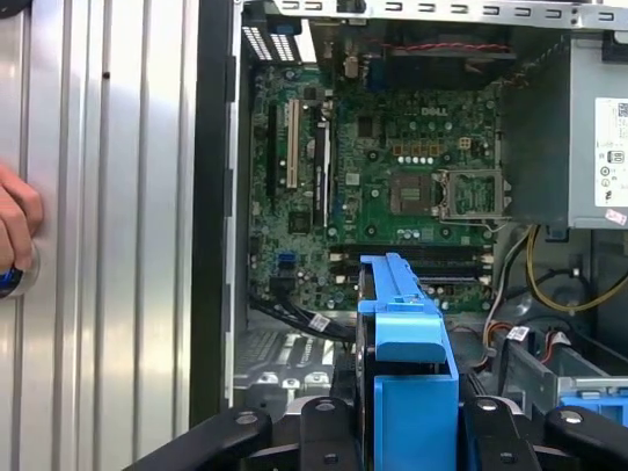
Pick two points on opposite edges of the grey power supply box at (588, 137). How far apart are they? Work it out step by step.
True size ≈ 13.6 cm
Endpoints: (587, 228), (591, 39)
Size in the image = √((591 - 587)² + (228 - 39)²) = 189 px
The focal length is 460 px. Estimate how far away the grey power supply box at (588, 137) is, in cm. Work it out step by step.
Depth = focal length × true size / size in the image = 460 × 13.6 / 189 = 33.1 cm
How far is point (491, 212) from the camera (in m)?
0.444
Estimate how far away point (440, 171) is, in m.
0.461
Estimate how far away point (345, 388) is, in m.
0.131
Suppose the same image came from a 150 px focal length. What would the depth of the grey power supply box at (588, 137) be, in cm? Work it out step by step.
Depth = focal length × true size / size in the image = 150 × 13.6 / 189 = 10.8 cm
